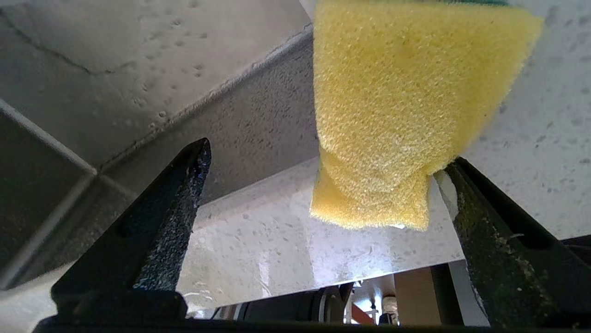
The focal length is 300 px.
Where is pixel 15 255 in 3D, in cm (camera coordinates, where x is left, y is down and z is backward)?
(37.7, 12.0, -39.2)

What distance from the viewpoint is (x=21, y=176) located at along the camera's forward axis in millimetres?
431

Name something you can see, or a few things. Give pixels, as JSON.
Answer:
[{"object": "sponge", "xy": [406, 101]}]

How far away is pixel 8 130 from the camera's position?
1.460ft

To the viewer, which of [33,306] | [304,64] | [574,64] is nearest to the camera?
[574,64]

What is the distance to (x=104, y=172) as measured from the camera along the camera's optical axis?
1.560 ft

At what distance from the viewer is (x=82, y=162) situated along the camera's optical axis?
0.489m

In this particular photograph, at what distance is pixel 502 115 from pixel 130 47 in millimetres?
390

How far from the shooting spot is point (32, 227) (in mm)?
414

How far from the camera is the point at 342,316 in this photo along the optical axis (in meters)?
0.570

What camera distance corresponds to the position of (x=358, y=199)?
0.429 feet

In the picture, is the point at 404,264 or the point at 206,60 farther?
the point at 206,60

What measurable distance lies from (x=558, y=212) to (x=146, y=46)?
1.327 ft

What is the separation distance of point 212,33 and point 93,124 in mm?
253

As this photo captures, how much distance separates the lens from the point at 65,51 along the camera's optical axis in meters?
0.377

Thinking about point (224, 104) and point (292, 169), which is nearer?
point (292, 169)

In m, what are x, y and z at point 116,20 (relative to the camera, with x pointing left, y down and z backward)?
(0.209, -0.167, -0.339)

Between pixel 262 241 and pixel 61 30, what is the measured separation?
377 mm
